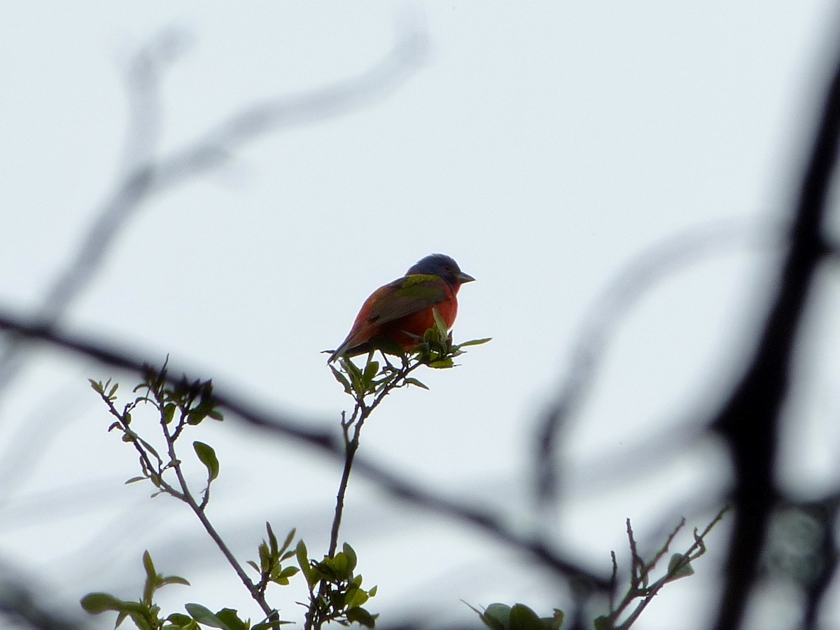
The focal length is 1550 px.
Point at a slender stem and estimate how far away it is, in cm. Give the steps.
Location: (210, 526)
Edges: (159, 407), (269, 617)
Apparent size = √((269 − 159)² + (617 − 407)²) = 237 px
Physical size ≈ 17.0 cm
Depth = focal length × physical size / apparent size = 1550 × 17.0 / 237 = 111.2 cm
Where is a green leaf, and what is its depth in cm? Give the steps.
Location: (150, 579)
Edges: (147, 550), (150, 605)
Apparent size = √((150 − 147)² + (605 − 550)²) = 55 px
Physical size ≈ 4.1 cm
Depth = focal length × physical size / apparent size = 1550 × 4.1 / 55 = 115.5 cm
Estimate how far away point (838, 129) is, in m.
0.822
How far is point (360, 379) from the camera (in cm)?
127.4
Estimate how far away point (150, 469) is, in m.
1.148
